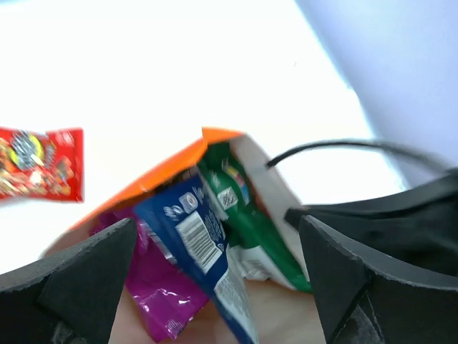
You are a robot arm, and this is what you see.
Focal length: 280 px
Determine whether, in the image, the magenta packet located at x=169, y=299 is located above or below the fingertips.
Below
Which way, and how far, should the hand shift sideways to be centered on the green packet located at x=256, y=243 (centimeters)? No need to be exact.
Right 3 cm
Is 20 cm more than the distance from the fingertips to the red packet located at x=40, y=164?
No
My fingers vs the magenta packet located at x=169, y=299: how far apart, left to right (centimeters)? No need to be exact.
Left 5 cm
